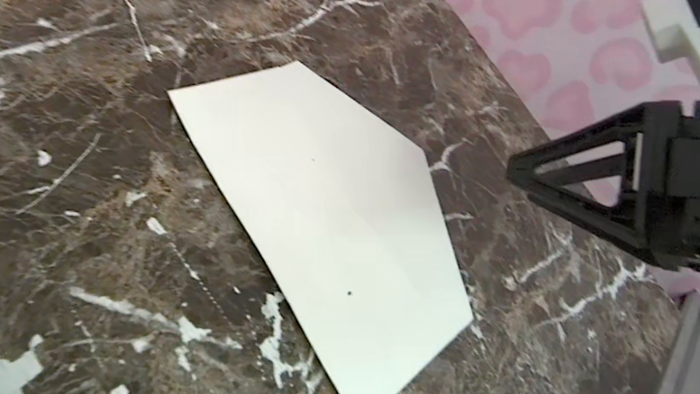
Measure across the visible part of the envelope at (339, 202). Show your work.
Actual span ~ 21.9 cm
Edge pixels: (263, 70), (431, 360)
Span in the image = sqrt((431 - 263)**2 + (360 - 70)**2) = 335 px
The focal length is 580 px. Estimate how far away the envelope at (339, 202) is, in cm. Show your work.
Distance = focal length * actual span / span in the image = 580 * 21.9 / 335 = 37.9 cm
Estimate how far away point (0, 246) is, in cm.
27.1
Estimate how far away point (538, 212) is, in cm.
53.3
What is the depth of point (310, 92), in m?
0.45
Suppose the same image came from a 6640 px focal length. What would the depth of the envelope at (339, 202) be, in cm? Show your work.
Distance = focal length * actual span / span in the image = 6640 * 21.9 / 335 = 434.1 cm
